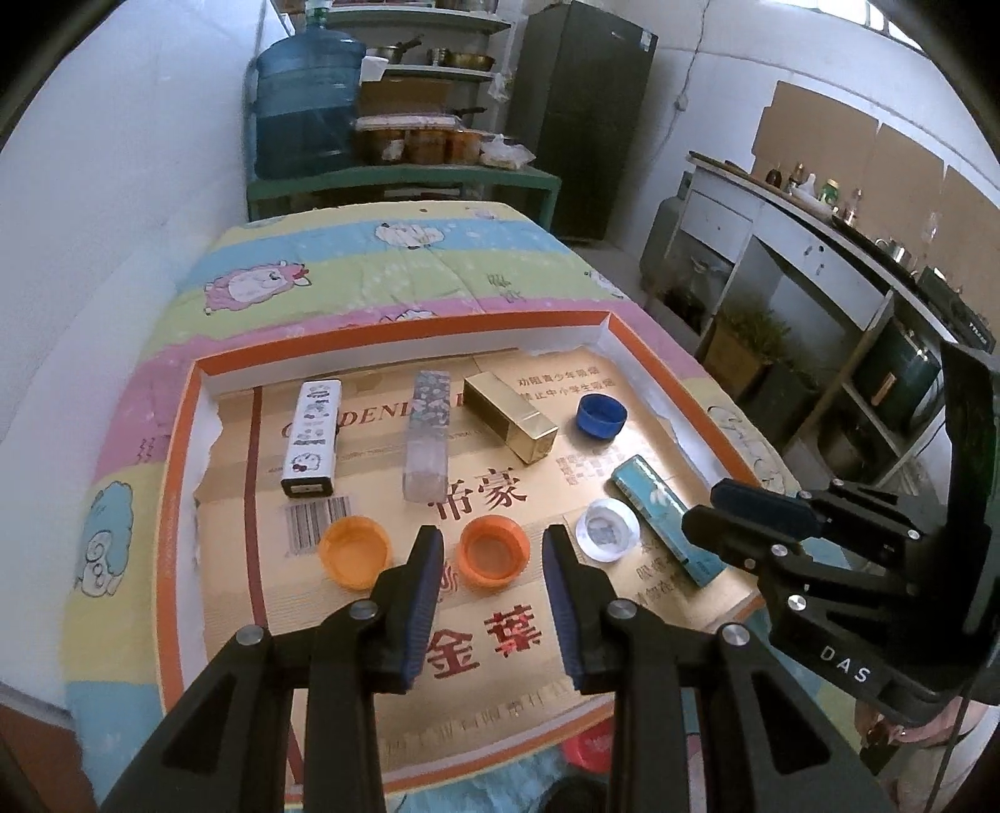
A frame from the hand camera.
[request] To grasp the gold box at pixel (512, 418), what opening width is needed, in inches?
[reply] Looks like 1.0 inches.
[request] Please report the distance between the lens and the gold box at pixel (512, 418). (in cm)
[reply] About 19.8 centimetres.
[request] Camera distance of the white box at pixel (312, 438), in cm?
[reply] Somewhere near 17.6 centimetres.
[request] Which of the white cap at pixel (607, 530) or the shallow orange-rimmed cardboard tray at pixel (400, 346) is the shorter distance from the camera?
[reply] The white cap is closer.
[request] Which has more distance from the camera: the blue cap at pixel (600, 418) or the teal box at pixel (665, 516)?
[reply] The blue cap.
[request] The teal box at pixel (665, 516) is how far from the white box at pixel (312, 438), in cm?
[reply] 18.5 centimetres
